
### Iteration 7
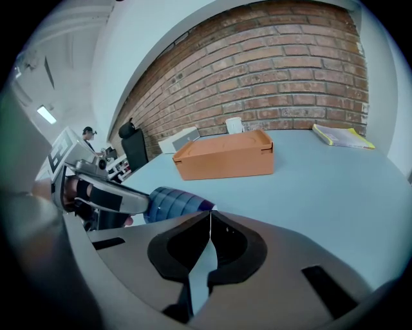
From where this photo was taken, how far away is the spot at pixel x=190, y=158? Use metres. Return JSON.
{"result_m": 0.23}

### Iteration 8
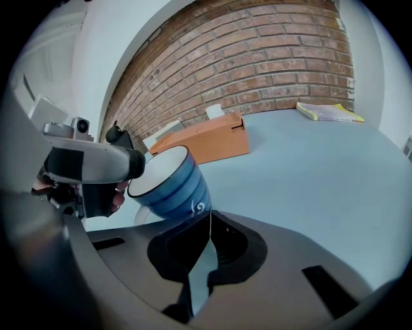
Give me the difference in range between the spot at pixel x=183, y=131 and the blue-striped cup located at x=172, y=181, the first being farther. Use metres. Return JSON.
{"result_m": 0.20}
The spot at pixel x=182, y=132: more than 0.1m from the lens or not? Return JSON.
{"result": true}
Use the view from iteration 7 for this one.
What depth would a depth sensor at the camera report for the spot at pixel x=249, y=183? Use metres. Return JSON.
{"result_m": 0.21}
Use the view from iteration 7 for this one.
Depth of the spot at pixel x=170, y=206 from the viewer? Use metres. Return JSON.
{"result_m": 0.12}
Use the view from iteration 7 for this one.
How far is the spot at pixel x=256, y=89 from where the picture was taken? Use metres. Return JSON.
{"result_m": 0.37}
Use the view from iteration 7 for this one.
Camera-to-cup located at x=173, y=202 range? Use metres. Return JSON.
{"result_m": 0.12}
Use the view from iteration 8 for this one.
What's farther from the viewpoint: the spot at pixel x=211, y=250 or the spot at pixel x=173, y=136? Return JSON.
{"result": "spot at pixel x=173, y=136"}
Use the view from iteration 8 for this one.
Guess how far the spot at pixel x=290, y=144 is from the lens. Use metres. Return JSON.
{"result_m": 0.18}
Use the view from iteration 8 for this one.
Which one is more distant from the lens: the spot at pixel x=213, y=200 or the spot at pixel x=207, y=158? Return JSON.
{"result": "spot at pixel x=207, y=158"}
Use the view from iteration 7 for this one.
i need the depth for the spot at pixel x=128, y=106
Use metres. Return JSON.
{"result_m": 0.94}
